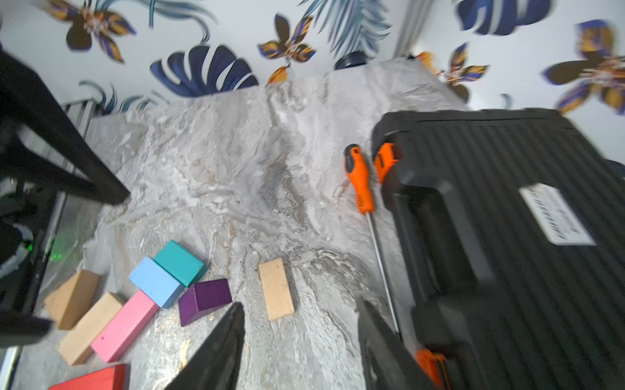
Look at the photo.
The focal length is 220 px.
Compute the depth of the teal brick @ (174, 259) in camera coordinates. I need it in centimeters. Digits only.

27.2

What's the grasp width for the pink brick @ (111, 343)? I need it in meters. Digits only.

0.032

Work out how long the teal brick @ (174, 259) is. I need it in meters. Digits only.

0.062

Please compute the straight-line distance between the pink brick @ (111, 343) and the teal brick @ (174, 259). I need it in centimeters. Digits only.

9.2

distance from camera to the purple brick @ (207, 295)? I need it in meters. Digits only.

0.246

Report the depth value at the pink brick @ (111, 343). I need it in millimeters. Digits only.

228

